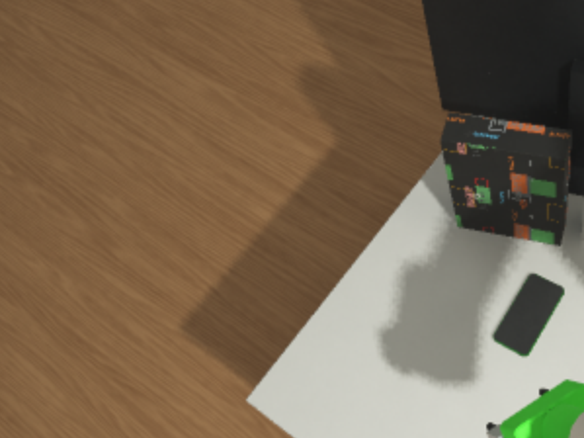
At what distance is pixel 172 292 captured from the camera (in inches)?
87.94

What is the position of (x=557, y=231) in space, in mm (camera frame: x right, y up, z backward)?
(455, -21, -1273)

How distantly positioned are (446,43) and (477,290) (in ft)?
1.40

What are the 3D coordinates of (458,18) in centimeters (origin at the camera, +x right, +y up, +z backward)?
(26.1, 31.4, -119.2)

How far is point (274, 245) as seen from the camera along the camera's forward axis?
2.21m

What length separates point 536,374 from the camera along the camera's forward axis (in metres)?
1.22

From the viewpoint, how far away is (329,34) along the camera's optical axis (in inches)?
99.84

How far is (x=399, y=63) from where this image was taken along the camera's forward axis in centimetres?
239.9

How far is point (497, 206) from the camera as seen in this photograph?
127.0 centimetres

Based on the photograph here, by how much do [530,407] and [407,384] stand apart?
44.3cm

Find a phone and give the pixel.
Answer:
[528,315]

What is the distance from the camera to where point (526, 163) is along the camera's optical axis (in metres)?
1.12

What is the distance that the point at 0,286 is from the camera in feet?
7.91
